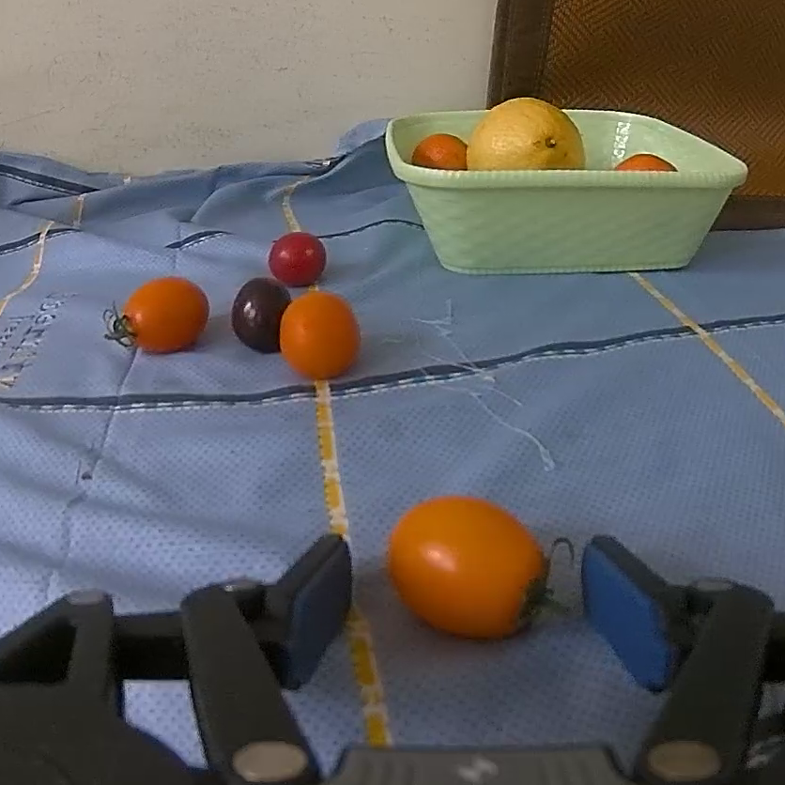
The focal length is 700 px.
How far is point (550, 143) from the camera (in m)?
0.351
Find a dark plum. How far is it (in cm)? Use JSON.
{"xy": [260, 314], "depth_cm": 24.4}
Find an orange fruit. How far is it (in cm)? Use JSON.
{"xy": [319, 334], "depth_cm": 22.6}
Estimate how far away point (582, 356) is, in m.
0.260
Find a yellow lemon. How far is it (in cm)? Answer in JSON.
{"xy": [526, 135], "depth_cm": 35.0}
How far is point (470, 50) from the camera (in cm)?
45.9
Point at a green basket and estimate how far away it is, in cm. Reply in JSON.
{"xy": [568, 210], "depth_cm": 30.5}
